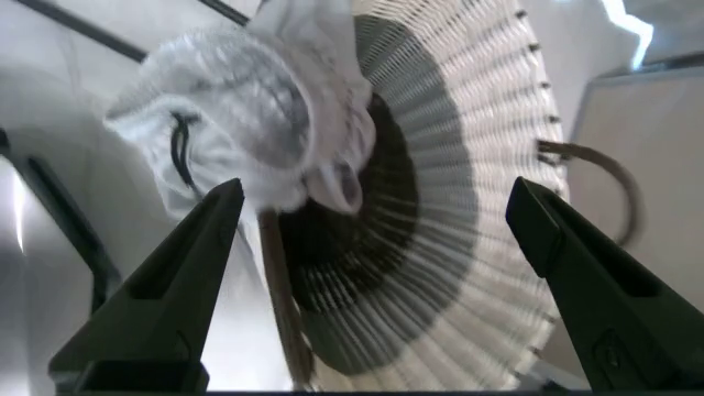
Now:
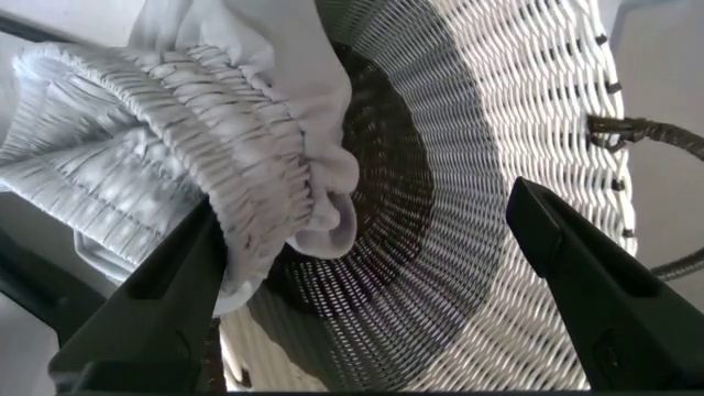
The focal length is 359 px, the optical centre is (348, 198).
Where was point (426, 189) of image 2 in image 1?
[412, 209]
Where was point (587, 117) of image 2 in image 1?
[538, 141]
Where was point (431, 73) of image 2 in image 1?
[426, 107]
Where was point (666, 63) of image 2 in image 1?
[617, 133]
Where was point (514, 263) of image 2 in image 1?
[483, 267]
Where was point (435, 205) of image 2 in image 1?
[419, 221]
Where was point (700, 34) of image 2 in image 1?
[642, 113]
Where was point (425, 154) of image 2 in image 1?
[414, 178]
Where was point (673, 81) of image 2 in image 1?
[623, 148]
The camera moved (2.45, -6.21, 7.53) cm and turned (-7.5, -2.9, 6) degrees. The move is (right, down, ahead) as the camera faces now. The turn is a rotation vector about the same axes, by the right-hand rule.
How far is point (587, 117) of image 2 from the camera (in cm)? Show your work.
Same point in image 1: (538, 141)
Lens distortion: small
Without the rotation = (538, 141) rotated by (7.5, 2.9, -6) degrees = (559, 67)
Shift in y = 67 - 117 = -50 px
Pixels from centre = 67 - 198 = -131 px
Depth = (focal length · move down - pixels from centre · move ahead) / shift = (359 · (-6.21) - (-131) · 7.53) / (-50) = (-2229.39 - (-986.43)) / (-50) = -1242.96 / (-50) = 24.9 cm
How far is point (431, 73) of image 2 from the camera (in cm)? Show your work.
Same point in image 1: (426, 107)
Lens distortion: small
Without the rotation = (426, 107) rotated by (7.5, 2.9, -6) degrees = (436, 44)
Shift in y = 44 - 73 = -29 px
Pixels from centre = 44 - 198 = -154 px
Depth = (focal length · move down - pixels from centre · move ahead) / shift = (359 · (-6.21) - (-154) · 7.53) / (-29) = (-2229.39 - (-1159.62)) / (-29) = -1069.77 / (-29) = 36.9 cm
